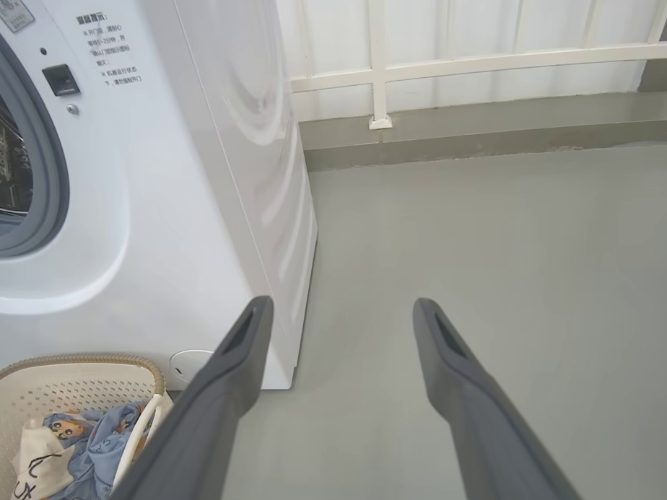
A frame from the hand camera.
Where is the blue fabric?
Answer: The blue fabric is in the basket.
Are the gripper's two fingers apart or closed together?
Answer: Apart
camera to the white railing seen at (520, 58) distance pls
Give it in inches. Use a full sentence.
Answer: As far as I can tell, the white railing seen at (520, 58) is 37.7 inches from the camera.
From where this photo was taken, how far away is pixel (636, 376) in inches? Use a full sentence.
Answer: Pixel (636, 376) is at a depth of 18.7 inches.
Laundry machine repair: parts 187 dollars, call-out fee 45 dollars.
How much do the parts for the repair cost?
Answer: The parts cost 187 dollars.
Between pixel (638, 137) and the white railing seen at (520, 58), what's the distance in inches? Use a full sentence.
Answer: The 3D distance between pixel (638, 137) and the white railing seen at (520, 58) comes to 14.7 inches.
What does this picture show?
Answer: A two-fingered gripper is held over a smooth grey floor, with a white front-loading machine and a basket of cloth items on the left and a pale railing at the back.
